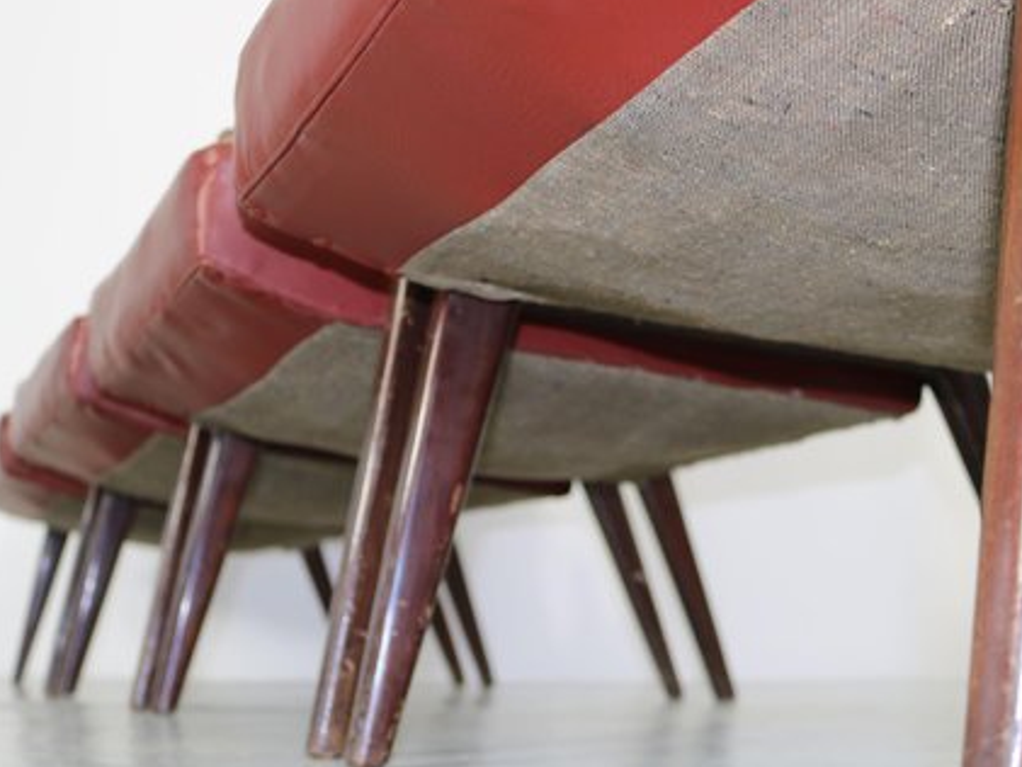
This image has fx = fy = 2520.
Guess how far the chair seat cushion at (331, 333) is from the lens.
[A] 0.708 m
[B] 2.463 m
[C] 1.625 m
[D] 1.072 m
[C]

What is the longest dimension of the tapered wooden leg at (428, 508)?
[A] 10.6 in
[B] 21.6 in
[A]

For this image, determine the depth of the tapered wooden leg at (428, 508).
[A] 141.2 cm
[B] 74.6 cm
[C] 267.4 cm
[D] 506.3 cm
[A]

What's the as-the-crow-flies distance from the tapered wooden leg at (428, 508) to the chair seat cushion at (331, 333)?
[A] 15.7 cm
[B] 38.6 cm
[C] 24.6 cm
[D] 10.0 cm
[C]

